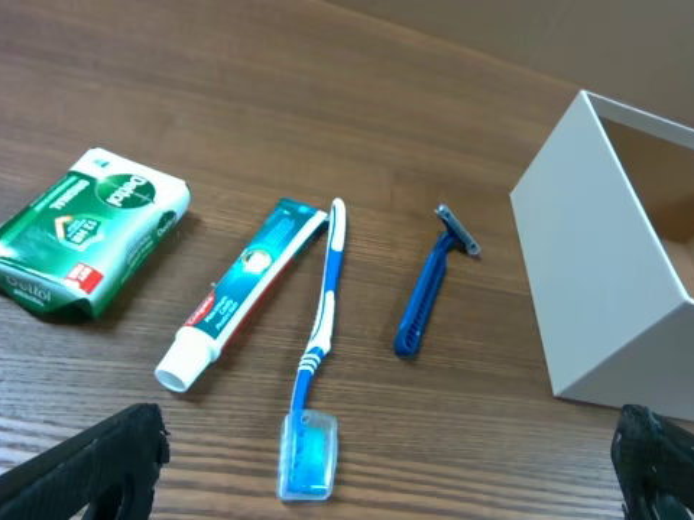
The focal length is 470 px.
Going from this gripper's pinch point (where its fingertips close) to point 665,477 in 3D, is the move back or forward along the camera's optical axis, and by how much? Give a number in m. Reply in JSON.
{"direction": "back", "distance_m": 0.022}

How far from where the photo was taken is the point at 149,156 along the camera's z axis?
310 mm

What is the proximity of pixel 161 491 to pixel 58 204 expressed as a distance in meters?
0.140

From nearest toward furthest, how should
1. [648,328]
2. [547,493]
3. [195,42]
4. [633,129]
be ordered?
[648,328], [547,493], [633,129], [195,42]

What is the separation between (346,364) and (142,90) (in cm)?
25.2

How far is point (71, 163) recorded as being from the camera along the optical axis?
291mm

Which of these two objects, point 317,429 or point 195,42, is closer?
point 317,429

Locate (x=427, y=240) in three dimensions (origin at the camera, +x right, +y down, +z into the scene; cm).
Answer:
(5.7, -1.4, 32.5)

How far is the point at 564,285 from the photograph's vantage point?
28.0cm

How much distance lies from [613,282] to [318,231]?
0.175m

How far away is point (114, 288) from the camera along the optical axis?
0.759 ft

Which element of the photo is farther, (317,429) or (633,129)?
(633,129)

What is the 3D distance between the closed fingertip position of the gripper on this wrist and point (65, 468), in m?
0.054

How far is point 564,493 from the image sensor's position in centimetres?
23.0

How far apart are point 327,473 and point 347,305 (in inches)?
3.83

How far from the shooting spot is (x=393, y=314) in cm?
27.7

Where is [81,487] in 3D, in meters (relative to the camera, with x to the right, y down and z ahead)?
(-0.040, 0.035, 0.075)

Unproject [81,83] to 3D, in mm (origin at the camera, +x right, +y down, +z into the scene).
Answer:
(-181, -122, 339)

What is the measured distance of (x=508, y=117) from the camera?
47.7 centimetres

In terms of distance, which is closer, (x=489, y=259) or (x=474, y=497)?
(x=474, y=497)

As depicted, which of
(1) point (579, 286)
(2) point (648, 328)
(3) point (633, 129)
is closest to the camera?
(2) point (648, 328)

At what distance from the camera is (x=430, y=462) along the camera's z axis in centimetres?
22.5

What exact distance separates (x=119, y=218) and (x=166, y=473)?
121 mm

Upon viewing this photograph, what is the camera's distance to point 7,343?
0.216 metres

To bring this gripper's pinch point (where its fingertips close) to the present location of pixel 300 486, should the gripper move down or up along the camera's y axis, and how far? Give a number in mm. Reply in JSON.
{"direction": "down", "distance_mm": 59}

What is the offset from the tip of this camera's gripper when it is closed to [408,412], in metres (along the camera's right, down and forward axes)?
(0.024, 0.044, 0.144)

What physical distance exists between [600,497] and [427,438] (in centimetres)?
9.9
